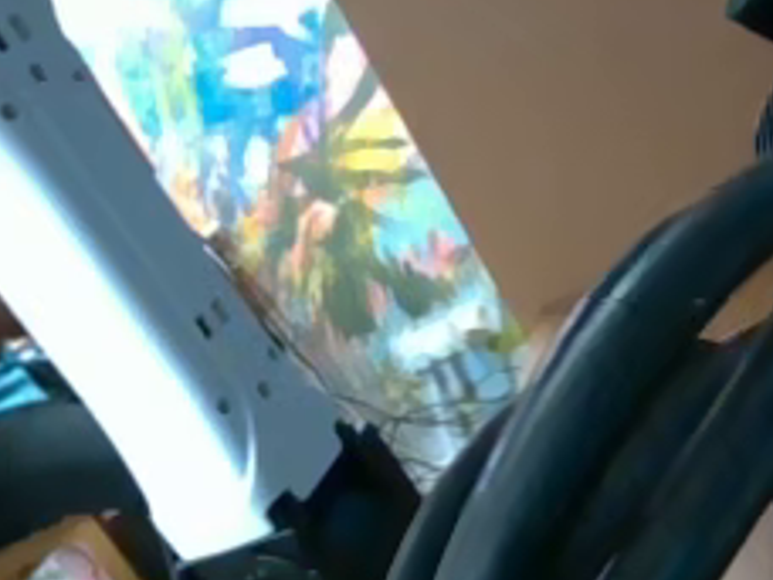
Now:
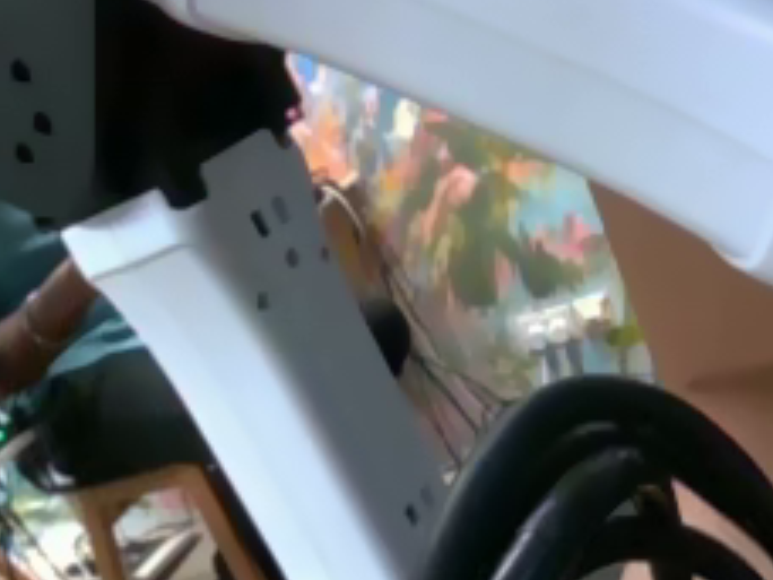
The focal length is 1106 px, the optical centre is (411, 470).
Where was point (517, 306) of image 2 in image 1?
[396, 329]
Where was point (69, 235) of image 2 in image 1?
out of view
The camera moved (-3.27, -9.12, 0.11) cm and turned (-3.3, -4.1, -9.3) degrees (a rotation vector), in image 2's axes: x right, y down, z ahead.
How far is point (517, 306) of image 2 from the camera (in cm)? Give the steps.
In image 1: (396, 329)
Lens distortion: small
Corrected for the turn = (396, 329) rotated by (3.3, 4.1, 9.3) degrees = (504, 269)
Disparity in y = 269 - 306 = -37 px
Pixels from centre = 269 - 470 = -201 px
Depth = (focal length * move down - pixels from centre * move ahead) / disparity = (1106 * (-9.12) - (-201) * 0.11) / (-37) = (-10086.72 - (-22.11)) / (-37) = -10064.61 / (-37) = 272.0 cm
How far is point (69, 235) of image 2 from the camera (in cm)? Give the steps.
In image 1: out of view, so can't triangulate
Estimated depth: about 32.2 cm
